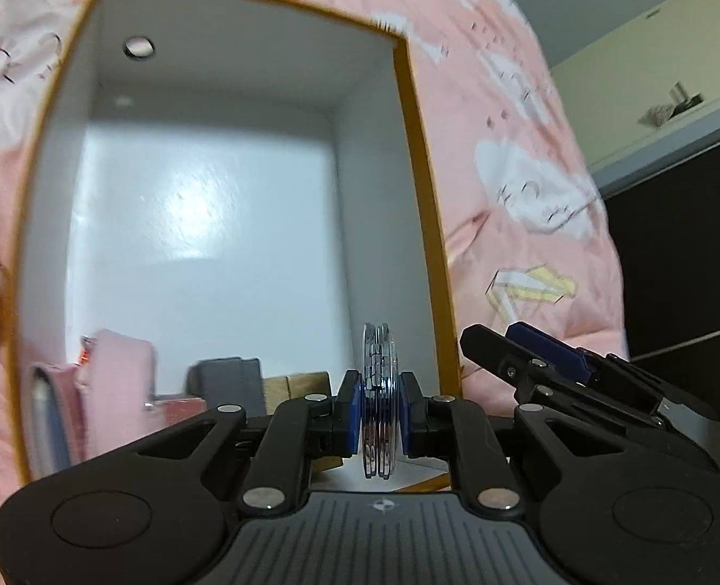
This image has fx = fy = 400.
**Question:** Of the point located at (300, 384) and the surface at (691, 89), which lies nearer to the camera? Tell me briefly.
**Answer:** the point located at (300, 384)

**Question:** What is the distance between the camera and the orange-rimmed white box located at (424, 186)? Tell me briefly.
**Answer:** It's roughly 9.3 inches from the lens.

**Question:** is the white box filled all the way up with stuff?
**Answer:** no, most of it is empty.

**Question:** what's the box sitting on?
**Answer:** it's on a pink patterned fabric that looks like bedding.

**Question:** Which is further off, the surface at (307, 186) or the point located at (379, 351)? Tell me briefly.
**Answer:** The surface at (307, 186) is the farther one.

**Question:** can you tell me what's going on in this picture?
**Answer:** a black gripper is holding a shiny silvery object over an open white box that has a few small pink, grey and gold items at one end.

